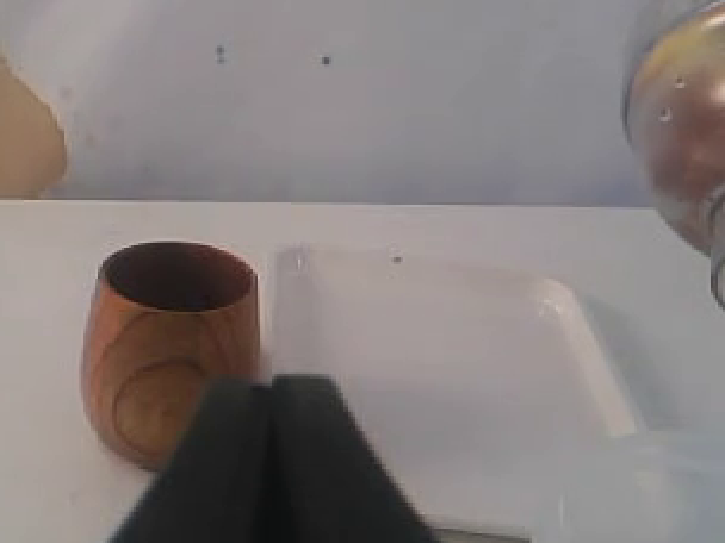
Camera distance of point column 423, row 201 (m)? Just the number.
0.699

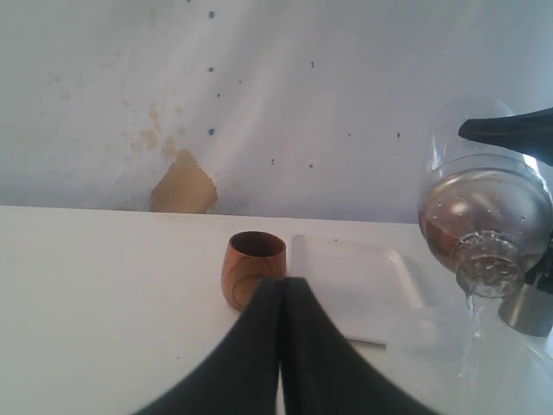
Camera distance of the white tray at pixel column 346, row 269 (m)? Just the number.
0.521

